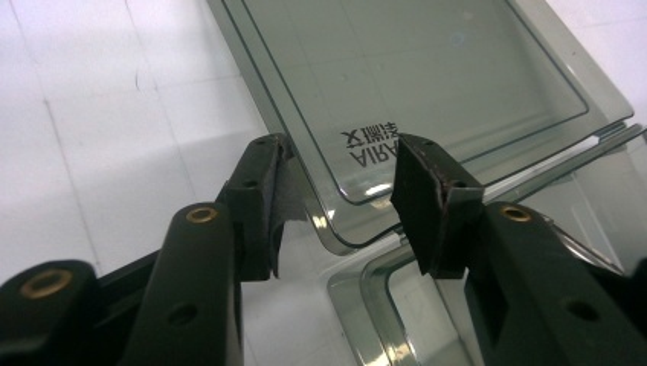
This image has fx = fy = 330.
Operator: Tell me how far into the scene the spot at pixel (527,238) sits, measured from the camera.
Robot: approximately 67 millimeters
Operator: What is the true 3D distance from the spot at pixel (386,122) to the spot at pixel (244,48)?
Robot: approximately 68 millimeters
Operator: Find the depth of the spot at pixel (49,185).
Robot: approximately 94 millimeters
